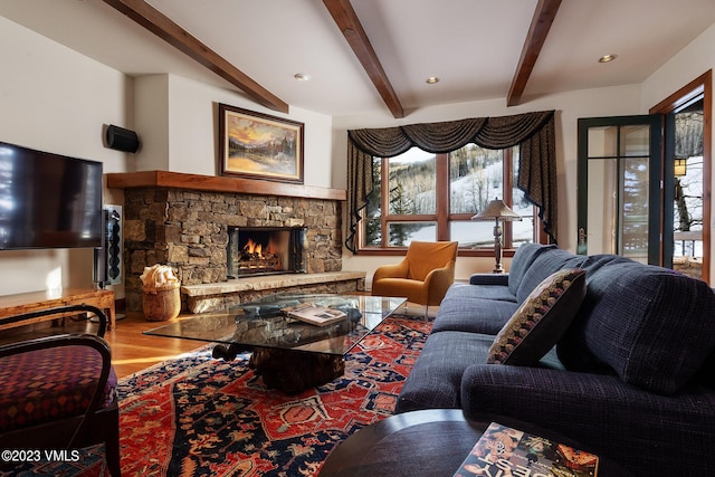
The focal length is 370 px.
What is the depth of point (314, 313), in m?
2.12
